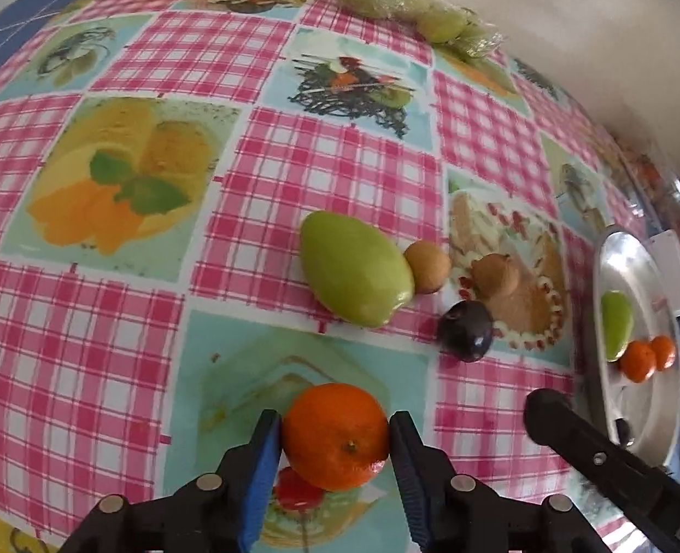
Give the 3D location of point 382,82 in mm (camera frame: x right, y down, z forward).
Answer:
(33, -151, 227)

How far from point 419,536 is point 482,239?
175 millimetres

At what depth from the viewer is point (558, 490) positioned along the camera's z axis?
0.505ft

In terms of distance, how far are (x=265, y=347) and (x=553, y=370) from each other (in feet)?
0.595

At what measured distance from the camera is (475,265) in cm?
17.9

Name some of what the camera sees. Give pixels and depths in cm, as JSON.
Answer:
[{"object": "counter", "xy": [53, 329], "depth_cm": 10.9}, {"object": "tangerine", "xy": [336, 436], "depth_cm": 10.1}]

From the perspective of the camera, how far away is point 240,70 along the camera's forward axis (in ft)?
0.630

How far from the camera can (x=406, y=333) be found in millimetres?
159

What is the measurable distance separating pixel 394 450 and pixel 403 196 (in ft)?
0.453

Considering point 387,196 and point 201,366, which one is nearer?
point 201,366

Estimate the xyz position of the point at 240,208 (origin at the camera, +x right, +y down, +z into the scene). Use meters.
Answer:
(-0.048, -0.034, 0.157)

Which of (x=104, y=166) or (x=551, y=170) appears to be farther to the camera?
(x=551, y=170)

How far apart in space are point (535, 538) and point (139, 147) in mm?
232

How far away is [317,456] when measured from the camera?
10.0cm

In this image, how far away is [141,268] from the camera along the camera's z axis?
132 millimetres

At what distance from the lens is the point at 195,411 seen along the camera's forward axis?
0.118 metres

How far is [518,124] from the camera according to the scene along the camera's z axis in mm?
272

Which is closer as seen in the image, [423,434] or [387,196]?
[423,434]
